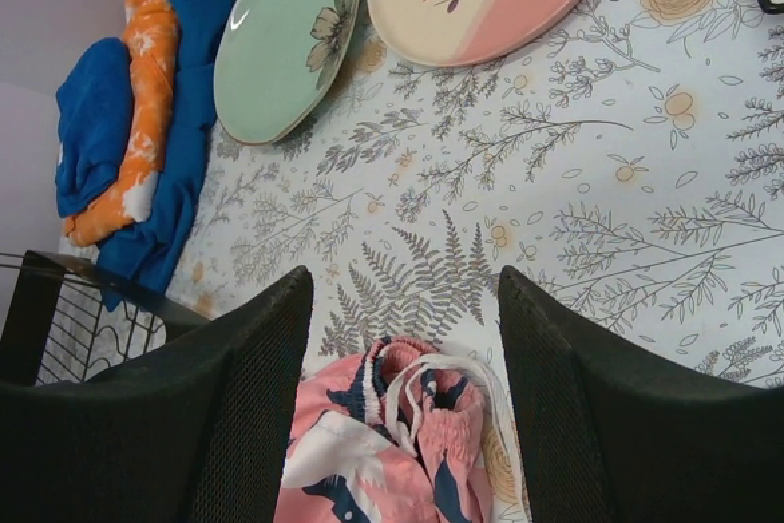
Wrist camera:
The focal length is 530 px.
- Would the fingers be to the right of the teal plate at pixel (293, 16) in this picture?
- yes
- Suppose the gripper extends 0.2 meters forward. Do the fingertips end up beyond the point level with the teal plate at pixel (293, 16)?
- no
